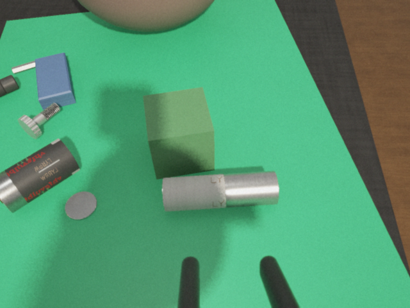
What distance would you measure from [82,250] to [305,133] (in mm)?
173

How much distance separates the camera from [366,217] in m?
0.23

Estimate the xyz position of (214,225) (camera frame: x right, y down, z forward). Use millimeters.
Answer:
(6, 44, 230)

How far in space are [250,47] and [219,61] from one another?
3.5 cm

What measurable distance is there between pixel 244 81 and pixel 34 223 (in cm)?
19.4

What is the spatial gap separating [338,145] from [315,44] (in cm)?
12.1

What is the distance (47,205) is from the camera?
0.24 meters

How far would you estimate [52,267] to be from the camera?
0.21 meters

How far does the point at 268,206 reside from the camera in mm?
238

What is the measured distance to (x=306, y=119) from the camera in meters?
0.28

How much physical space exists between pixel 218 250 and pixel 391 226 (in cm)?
10.6

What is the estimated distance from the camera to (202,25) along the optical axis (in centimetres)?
36.6

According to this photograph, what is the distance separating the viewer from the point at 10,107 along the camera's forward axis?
0.986 feet

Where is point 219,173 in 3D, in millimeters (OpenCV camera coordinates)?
(10, 13, 255)

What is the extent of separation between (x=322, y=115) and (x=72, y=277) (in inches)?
8.19

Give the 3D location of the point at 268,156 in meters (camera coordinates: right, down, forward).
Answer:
(0.044, 0.002, 0.263)

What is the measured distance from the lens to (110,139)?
0.28 meters

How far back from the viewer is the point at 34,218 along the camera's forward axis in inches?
9.26
